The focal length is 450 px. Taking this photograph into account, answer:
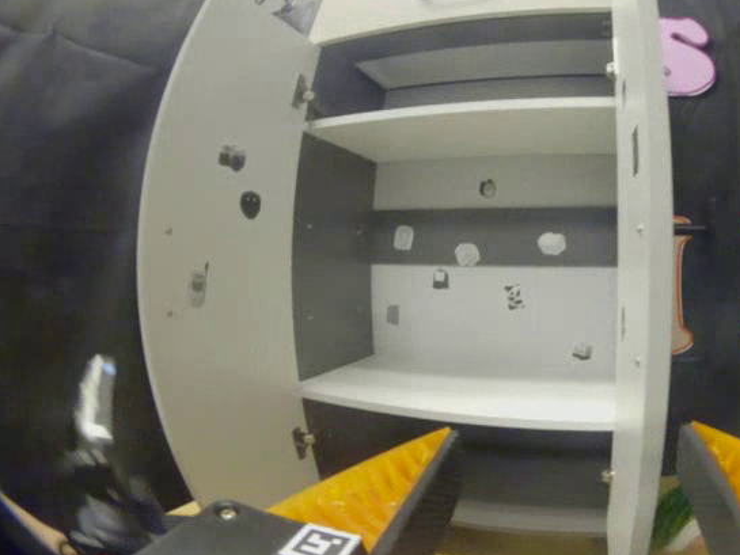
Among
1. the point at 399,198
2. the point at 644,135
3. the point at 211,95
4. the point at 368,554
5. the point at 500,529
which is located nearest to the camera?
the point at 368,554

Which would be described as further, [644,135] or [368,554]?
[644,135]

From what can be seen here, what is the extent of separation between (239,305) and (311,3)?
39.38 inches

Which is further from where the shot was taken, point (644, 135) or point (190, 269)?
point (190, 269)

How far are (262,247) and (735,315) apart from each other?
34.44 inches

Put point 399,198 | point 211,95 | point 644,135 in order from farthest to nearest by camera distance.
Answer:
point 399,198 > point 211,95 > point 644,135

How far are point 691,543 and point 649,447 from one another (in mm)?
573

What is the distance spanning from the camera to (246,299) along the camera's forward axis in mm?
564

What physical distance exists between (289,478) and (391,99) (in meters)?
0.81

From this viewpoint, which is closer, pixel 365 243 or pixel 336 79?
pixel 336 79

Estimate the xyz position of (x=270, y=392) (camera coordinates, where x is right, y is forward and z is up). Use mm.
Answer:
(-155, 603, -180)

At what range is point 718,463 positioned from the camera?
86 mm

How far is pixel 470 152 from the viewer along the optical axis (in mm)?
731

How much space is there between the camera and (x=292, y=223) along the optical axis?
2.124 ft

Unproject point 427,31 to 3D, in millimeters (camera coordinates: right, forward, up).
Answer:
(47, 566, 414)

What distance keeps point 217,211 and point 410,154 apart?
1.354 ft

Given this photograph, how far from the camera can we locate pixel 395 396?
25.81 inches

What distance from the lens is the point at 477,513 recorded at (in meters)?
0.67

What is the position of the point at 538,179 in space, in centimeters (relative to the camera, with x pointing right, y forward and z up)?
(29.7, 72.7, 20.3)

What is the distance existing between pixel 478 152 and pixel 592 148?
205mm

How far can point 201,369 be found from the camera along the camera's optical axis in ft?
1.60

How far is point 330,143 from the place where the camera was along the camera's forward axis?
71.7cm

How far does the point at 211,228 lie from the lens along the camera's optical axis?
0.50m
